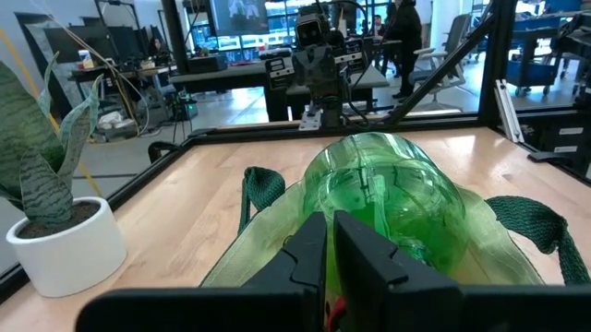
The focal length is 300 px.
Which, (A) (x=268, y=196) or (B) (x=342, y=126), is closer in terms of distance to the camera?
(A) (x=268, y=196)

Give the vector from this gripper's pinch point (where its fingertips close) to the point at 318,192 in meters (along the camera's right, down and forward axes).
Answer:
(-0.001, -0.008, 0.030)

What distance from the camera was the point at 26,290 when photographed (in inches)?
13.20

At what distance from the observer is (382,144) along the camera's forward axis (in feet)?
0.505

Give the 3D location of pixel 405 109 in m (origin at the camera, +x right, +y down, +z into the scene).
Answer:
(0.256, -0.142, 0.706)

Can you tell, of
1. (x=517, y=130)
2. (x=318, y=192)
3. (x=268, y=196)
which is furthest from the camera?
(x=517, y=130)

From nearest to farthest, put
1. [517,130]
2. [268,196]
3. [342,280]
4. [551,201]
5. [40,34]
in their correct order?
[342,280]
[268,196]
[551,201]
[517,130]
[40,34]

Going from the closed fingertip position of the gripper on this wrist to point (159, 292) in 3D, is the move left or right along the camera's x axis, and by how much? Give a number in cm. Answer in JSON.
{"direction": "left", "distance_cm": 2.7}

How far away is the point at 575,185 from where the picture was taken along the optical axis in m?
0.423

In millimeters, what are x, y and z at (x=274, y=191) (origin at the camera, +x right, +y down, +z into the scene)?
(-13, 13, 173)

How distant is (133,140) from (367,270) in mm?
4768

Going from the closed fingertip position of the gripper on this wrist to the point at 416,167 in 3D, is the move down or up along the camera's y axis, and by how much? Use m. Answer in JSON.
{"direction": "up", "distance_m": 0.020}

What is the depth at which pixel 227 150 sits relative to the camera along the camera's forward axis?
716mm

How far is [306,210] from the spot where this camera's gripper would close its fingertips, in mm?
32

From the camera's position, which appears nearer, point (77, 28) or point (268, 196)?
point (268, 196)

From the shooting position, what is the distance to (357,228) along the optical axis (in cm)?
8.8

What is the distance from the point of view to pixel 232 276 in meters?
0.130

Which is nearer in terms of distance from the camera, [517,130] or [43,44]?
[517,130]

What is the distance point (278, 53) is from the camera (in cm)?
55.9

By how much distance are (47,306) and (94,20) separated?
5.526 m

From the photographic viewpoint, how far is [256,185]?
0.588ft

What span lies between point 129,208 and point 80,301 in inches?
7.87

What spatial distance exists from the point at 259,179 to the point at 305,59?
15.80 inches

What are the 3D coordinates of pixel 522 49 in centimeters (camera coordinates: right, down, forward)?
(280.4, -149.8, 369.6)

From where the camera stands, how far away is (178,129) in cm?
438.8

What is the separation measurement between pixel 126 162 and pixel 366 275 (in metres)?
3.860

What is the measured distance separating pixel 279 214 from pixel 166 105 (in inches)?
208.10
